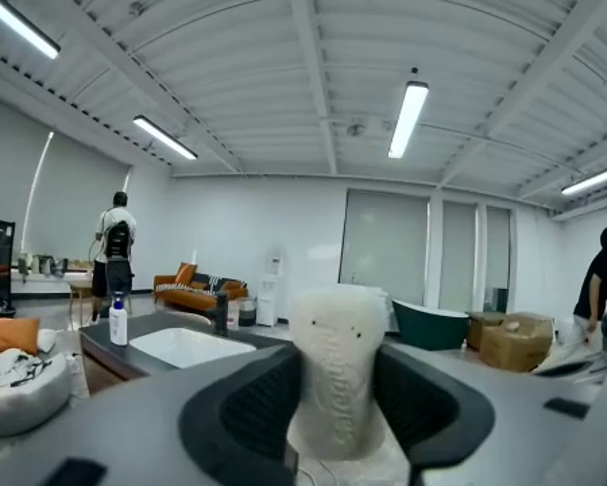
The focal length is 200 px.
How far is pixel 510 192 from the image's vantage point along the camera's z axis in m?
2.418

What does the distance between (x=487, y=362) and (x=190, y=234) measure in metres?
5.059

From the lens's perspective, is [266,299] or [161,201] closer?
[266,299]

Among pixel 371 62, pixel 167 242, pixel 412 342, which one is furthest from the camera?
pixel 167 242

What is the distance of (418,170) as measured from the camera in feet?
9.403

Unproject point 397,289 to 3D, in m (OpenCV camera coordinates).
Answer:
(1.487, 0.748, 2.974)

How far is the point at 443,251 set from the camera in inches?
114.00

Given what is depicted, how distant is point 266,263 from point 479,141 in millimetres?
3285

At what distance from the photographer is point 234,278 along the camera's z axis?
346.0 centimetres

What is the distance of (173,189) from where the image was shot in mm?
4040

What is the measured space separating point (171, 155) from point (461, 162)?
15.850 feet

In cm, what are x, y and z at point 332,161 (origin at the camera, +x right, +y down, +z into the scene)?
(39.2, -116.9, 277.5)

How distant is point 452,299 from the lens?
9.034ft

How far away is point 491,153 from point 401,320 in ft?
8.557

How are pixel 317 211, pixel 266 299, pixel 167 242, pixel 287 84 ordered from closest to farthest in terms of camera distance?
pixel 287 84 → pixel 266 299 → pixel 317 211 → pixel 167 242

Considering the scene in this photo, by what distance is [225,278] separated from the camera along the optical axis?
3460mm

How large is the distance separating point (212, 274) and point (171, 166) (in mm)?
2529

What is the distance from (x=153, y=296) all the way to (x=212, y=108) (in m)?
3.304

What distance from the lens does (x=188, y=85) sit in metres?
1.761

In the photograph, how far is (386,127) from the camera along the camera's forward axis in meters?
1.779

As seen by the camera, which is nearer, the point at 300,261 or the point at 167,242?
the point at 300,261

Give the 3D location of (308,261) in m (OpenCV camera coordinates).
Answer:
(0.072, 0.292, 3.255)

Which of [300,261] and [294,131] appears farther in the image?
[300,261]
